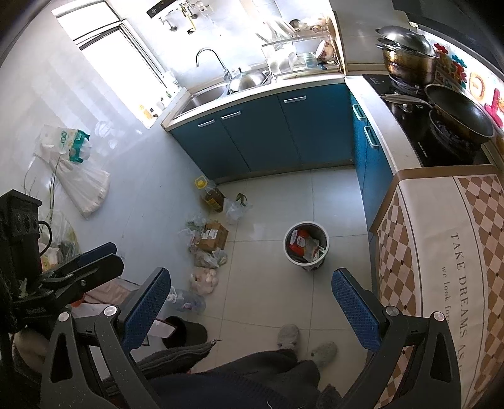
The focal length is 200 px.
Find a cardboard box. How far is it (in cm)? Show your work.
Location: (214, 236)
Endpoints: (208, 251), (220, 223)
Size in pixels = sqrt((220 - 208)**2 + (251 - 223)**2) = 30 px
Physical size ~ 22.3 cm
Distance = focal length * physical size / size in pixels = 200 * 22.3 / 30 = 148.7 cm
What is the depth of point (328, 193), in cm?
134.9
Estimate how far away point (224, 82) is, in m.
1.30
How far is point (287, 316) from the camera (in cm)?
103.6
